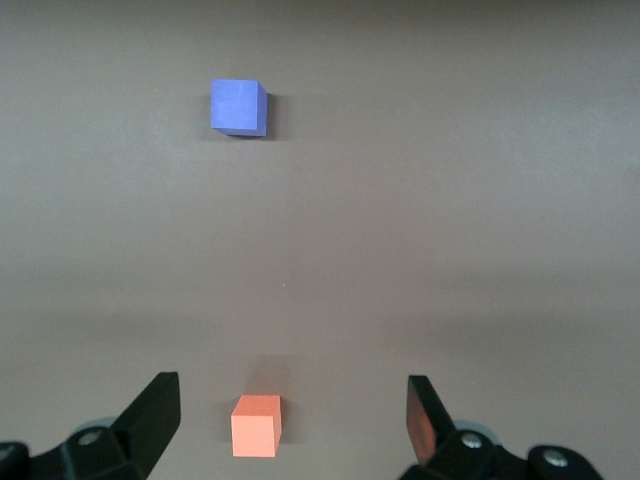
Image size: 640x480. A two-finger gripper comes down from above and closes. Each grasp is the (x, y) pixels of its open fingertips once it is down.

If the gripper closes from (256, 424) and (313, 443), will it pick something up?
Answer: No

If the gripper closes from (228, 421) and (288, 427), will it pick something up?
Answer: Yes

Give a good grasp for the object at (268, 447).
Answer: [[230, 416], [286, 427]]

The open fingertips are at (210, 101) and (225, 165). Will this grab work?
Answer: No

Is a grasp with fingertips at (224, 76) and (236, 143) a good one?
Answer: Yes

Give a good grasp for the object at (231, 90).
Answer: [[209, 101], [272, 104]]

